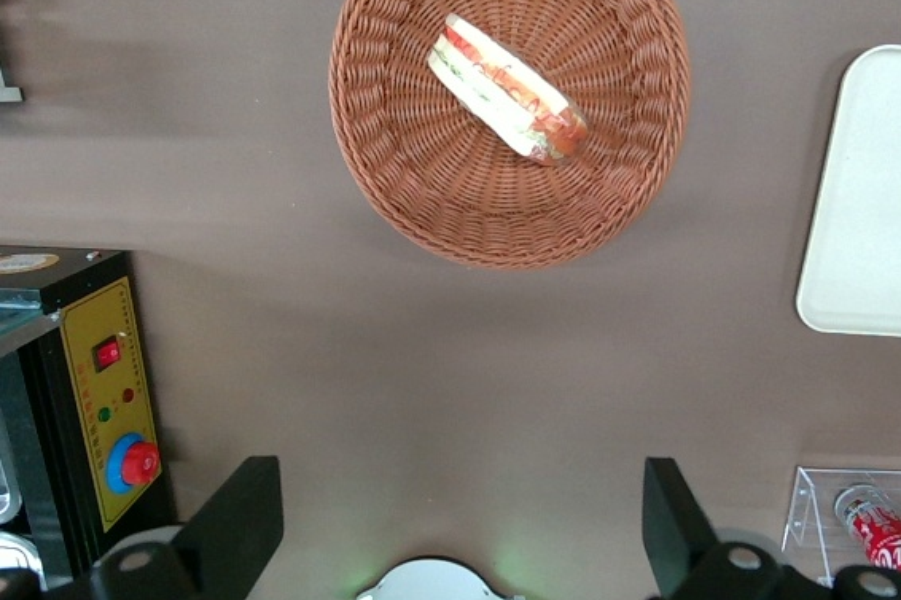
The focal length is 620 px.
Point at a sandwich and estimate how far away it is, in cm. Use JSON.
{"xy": [507, 91], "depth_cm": 45.4}
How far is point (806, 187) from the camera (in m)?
0.565
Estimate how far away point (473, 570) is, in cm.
71.9
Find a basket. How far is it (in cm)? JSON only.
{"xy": [400, 183], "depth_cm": 55.2}
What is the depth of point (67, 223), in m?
0.605
